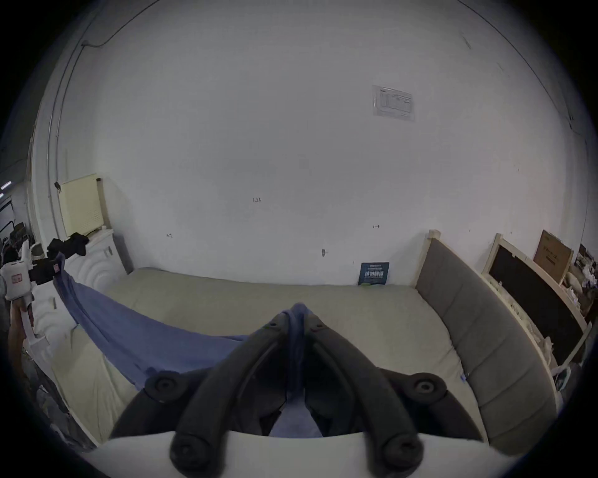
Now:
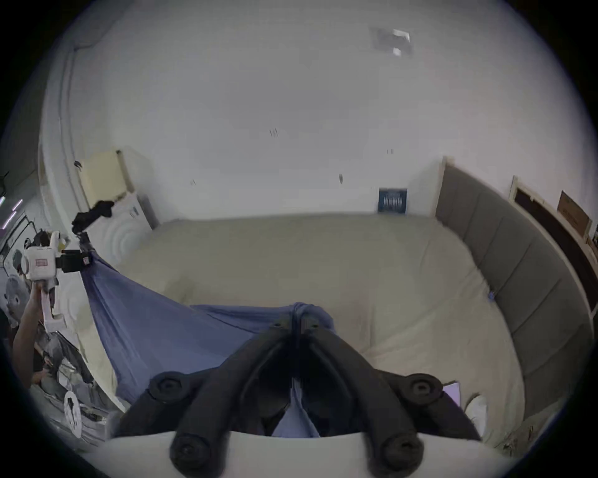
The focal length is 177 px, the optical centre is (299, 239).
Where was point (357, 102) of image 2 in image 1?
[349, 173]
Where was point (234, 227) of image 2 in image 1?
[210, 294]
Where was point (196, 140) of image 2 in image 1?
[174, 192]
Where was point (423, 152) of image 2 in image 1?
[410, 225]
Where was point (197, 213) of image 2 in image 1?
[172, 265]
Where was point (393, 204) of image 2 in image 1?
[374, 276]
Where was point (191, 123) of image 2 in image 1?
[170, 172]
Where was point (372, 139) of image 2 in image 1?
[359, 214]
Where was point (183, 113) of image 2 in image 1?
[164, 157]
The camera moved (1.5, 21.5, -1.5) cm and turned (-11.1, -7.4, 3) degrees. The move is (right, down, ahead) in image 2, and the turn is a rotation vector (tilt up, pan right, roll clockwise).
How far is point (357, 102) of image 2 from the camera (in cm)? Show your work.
Same point in image 1: (349, 173)
Lens distortion: too large to triangulate
Depth by eye ≈ 67.2 cm
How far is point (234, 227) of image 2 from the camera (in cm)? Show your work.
Same point in image 1: (210, 294)
Lens distortion: too large to triangulate
Depth by eye ≈ 98.8 cm
